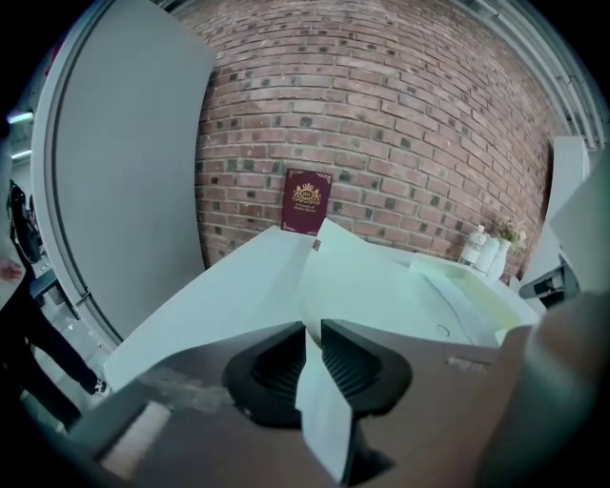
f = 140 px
Of the surface at (430,261) and the surface at (298,168), which is a longer way from the camera? Tell me briefly.
the surface at (298,168)
Looking at this photo, what's the depth of the surface at (201,304)? Tell me briefly.
Looks like 6.8 inches.
Checking: how far is the surface at (365,199) from my camera right now? Tell me briefly.
Somewhere near 19.1 inches.
Please identify which of the surface at (237,250) and the surface at (420,224) is nearest the camera. Answer in a sentence.
The surface at (237,250) is the nearer one.
What distance separates the surface at (365,199) from the surface at (430,261)? Tell me briefly.
~11.7 inches
Estimate the real-world distance between the surface at (201,304) and the surface at (298,168). Tell me briefly.
Roughly 19.2 inches in a straight line.
In the actual world, the surface at (420,224) is how far from the surface at (279,227)? Tell me briefly.
About 22.2 inches.
